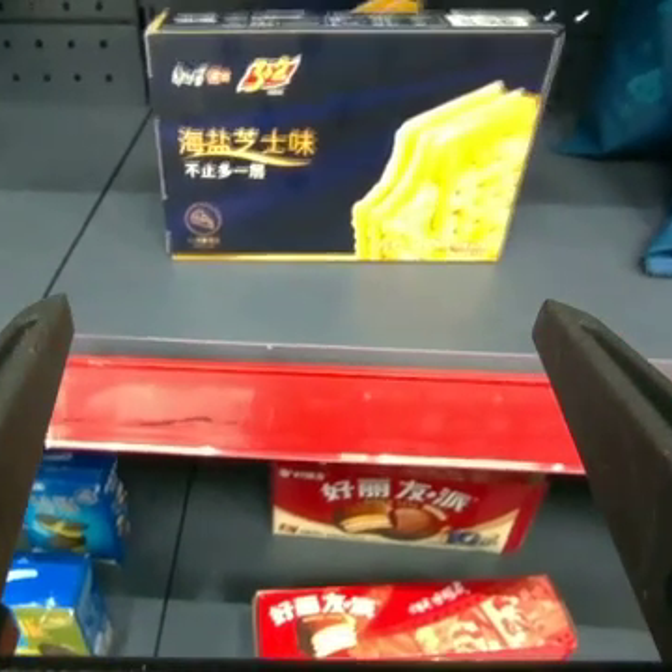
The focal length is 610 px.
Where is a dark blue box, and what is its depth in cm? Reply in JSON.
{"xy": [351, 139], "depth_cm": 28.4}
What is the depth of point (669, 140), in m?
0.383
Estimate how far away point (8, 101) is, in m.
0.499
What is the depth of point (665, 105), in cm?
36.8
